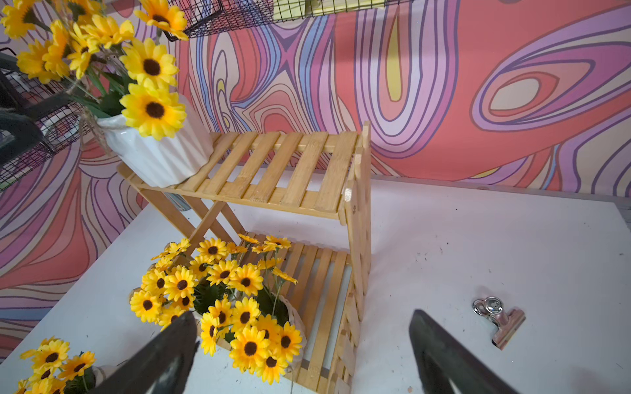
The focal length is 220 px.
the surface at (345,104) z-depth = 51.6 centimetres
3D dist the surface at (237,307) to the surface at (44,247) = 66.2 centimetres
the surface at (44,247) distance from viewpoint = 56.3 centimetres
